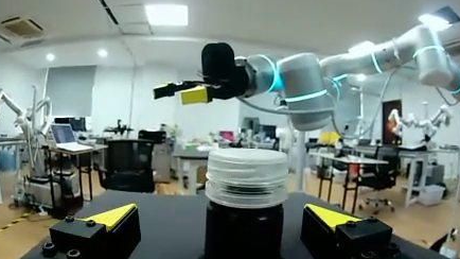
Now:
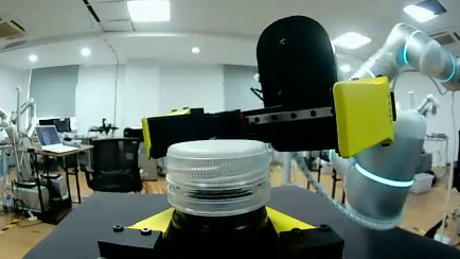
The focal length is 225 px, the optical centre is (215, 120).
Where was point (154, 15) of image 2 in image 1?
[172, 19]
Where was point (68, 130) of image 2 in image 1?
[83, 129]
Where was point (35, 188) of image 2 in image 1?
[47, 184]
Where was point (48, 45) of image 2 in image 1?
[65, 45]
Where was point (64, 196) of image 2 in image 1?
[75, 194]
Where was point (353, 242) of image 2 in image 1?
hidden
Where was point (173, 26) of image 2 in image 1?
[190, 30]
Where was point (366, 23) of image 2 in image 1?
[381, 32]
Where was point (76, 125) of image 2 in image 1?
[91, 125]
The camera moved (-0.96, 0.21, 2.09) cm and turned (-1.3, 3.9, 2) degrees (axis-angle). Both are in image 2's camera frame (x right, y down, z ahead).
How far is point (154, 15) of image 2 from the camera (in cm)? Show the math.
Match in image 1: (172, 19)
Lens distortion: too large to triangulate
Depth by eye ≈ 233.0 cm
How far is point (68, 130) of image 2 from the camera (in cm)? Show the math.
Match in image 1: (83, 129)
Lens distortion: too large to triangulate
Depth by eye ≈ 306.1 cm
